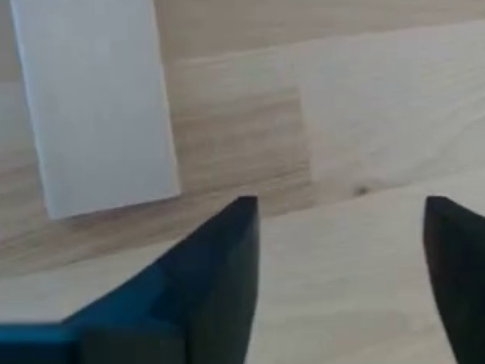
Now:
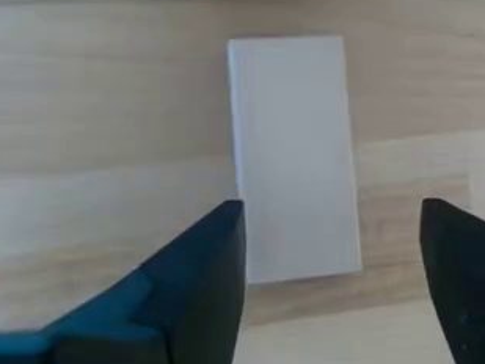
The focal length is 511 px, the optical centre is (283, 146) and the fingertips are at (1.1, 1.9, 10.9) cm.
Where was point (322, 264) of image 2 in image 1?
[134, 194]
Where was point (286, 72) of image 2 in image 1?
out of view
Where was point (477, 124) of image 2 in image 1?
[305, 36]
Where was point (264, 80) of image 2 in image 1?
out of view
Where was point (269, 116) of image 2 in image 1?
[58, 32]
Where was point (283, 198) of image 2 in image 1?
[82, 127]
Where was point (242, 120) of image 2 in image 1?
[25, 36]
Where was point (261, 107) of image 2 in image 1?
[48, 21]
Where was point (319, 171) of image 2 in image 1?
[123, 94]
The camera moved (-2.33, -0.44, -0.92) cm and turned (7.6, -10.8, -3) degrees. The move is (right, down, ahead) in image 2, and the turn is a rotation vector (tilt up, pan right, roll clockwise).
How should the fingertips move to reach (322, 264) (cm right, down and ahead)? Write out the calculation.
Same point in image 1: (134, 194)
Lens distortion: small
With the camera's turn undone = (134, 194) rotated by (-7.6, 10.8, 3) degrees = (228, 255)
Shift in x = 228 - 322 = -94 px
Pixels from centre = 228 - 283 = -55 px
Depth = (focal length · move right - pixels from centre · move ahead) / shift = (511 · (-2.33) - (-55) · (-0.92)) / (-94) = (-1190.63 - 50.6) / (-94) = -1241.23 / (-94) = 13.2 cm
Right of the camera = (x - centre x) · depth / focal length = (322 - 283) · 13.2 / 511 = 1.0 cm
Down from the camera = (y - centre y) · depth / focal length = (264 - 146) · 13.2 / 511 = 3.0 cm
Offset = (right, down, depth) - fingertips = (1.0, 3.0, 13.2) - (1.1, 1.9, 10.9) = (-0.1, 1.1, 2.3) cm
Is that point where the fingertips would close? no
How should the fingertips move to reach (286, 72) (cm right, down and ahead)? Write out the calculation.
Same point in image 1: out of view, so can't triangulate
Depth by eye ≈ 13.2 cm
Right of the camera = (x - centre x) · depth / focal length = (286 - 283) · 13.2 / 511 = 0.1 cm
Down from the camera = (y - centre y) · depth / focal length = (72 - 146) · 13.2 / 511 = -1.9 cm
Offset = (right, down, depth) - fingertips = (0.1, -1.9, 13.2) - (1.1, 1.9, 10.9) = (-1.0, -3.8, 2.3) cm
Is that point where the fingertips would close? no
